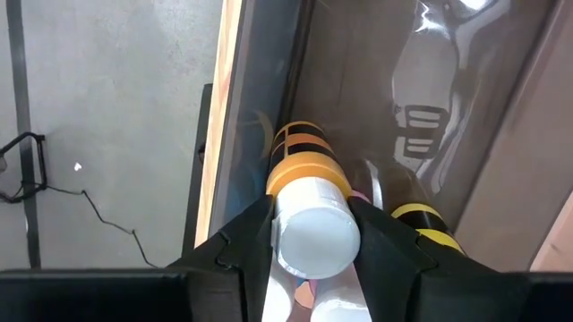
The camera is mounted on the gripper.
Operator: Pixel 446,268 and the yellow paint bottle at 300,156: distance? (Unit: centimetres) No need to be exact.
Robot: 7
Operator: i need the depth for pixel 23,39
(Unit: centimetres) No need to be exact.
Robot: 120
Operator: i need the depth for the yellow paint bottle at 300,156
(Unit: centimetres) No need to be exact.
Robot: 11
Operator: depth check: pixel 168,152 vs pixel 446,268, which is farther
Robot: pixel 168,152
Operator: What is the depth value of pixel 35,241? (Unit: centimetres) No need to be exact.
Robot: 151
